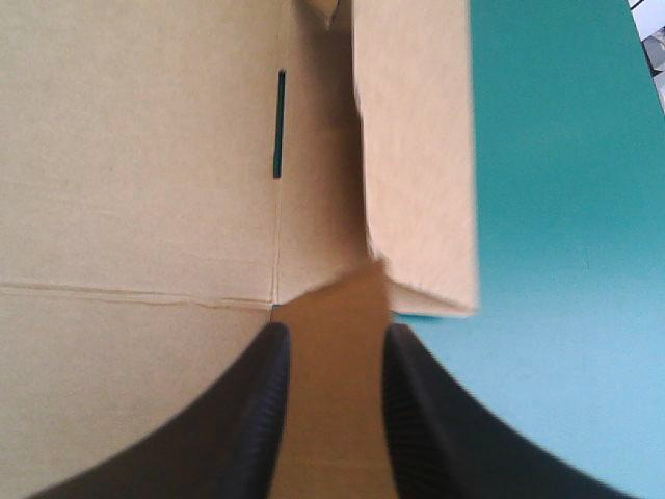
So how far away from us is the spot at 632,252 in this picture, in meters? Around 0.344 meters
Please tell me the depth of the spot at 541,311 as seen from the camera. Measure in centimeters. Around 29.5 centimeters
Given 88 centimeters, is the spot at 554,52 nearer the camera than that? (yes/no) Yes
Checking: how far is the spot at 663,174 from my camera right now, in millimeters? Around 384 millimeters
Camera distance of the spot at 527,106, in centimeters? Around 34.2 centimeters
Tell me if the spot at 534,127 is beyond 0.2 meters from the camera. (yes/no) Yes
